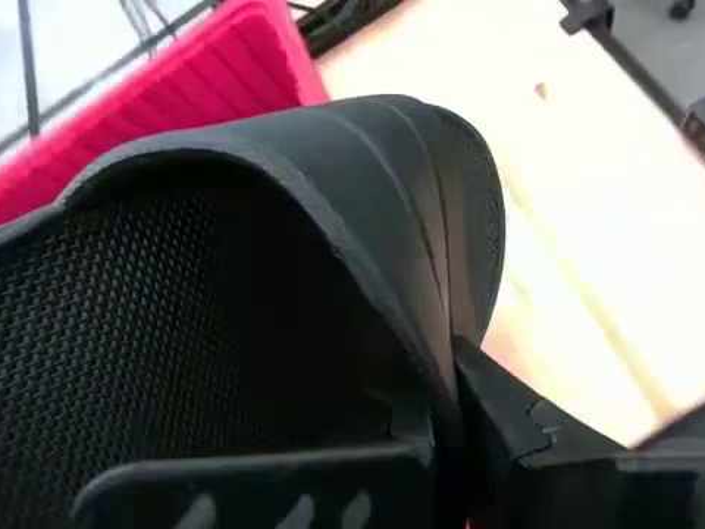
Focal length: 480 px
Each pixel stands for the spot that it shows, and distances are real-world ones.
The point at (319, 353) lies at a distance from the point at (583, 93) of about 0.54 metres.
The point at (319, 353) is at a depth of 0.13 metres.
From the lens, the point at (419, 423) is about 0.07 metres away.
